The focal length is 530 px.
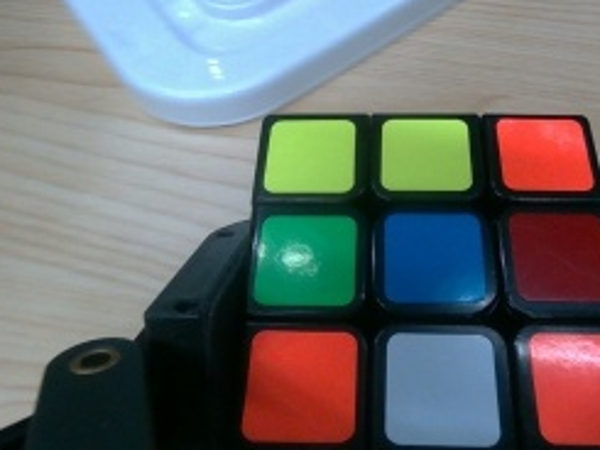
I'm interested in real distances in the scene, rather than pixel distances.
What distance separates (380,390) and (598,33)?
0.521 ft

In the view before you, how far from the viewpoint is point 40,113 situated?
0.200m

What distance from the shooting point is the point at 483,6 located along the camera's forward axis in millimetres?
182

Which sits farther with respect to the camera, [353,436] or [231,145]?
[231,145]

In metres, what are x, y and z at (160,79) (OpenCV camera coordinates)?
(-0.044, -0.047, 0.180)

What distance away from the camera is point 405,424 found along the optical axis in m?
0.062

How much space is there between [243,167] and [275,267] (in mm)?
98

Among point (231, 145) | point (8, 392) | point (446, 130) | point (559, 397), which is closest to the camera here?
point (559, 397)

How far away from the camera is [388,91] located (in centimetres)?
17.2

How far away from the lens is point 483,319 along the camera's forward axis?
6.9 centimetres

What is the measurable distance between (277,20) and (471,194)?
0.132 meters

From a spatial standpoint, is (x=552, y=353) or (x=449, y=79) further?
(x=449, y=79)

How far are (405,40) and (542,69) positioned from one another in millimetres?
47

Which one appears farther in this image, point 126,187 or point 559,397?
point 126,187

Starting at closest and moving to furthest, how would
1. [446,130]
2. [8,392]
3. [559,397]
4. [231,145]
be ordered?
[559,397] < [446,130] < [8,392] < [231,145]

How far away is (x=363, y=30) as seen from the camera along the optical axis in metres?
0.176

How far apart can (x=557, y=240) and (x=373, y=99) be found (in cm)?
11.1

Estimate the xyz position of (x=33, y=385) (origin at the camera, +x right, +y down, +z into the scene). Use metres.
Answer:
(-0.070, 0.043, 0.150)

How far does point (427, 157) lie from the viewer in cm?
8.0

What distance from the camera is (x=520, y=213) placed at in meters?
0.073

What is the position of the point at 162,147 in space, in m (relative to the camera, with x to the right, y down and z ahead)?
(-0.044, -0.025, 0.180)

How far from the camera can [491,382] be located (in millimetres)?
63

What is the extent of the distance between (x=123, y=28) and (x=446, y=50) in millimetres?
114
